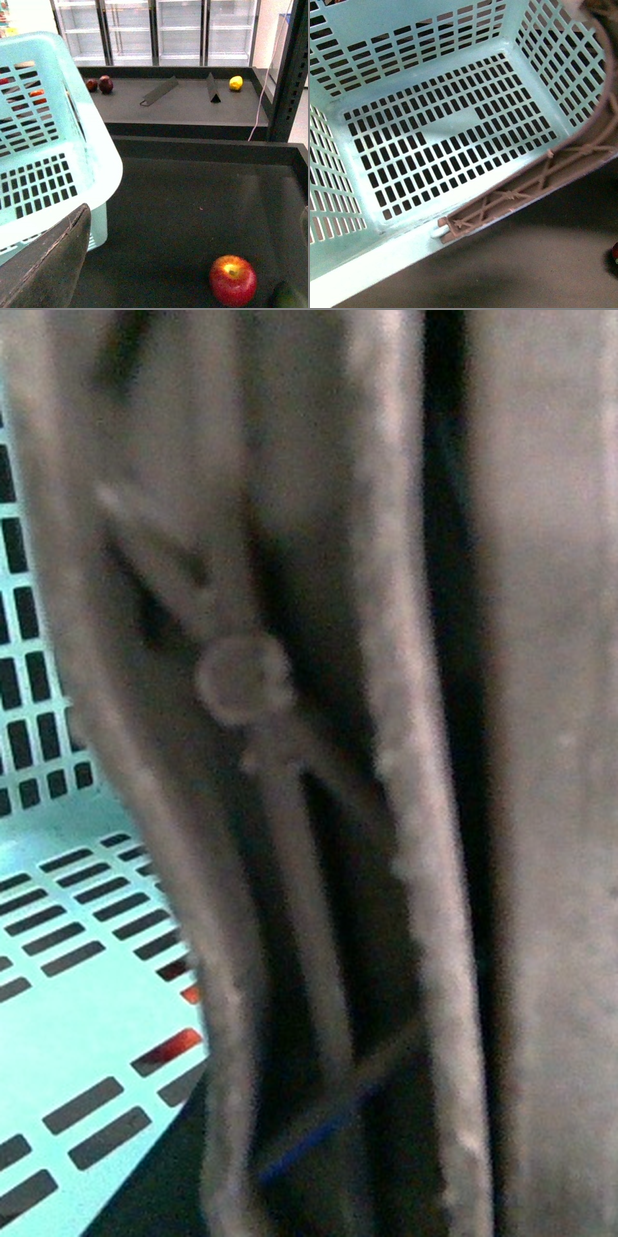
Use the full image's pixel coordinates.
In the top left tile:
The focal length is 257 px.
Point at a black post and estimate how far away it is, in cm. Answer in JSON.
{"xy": [296, 64], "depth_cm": 64.9}
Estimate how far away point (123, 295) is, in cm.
46.6
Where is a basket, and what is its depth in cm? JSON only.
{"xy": [34, 128], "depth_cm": 42.0}
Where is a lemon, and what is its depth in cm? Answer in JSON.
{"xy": [235, 83], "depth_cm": 129.0}
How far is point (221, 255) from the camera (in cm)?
53.1
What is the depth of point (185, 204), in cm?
66.0
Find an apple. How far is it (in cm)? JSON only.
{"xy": [232, 280], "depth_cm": 42.8}
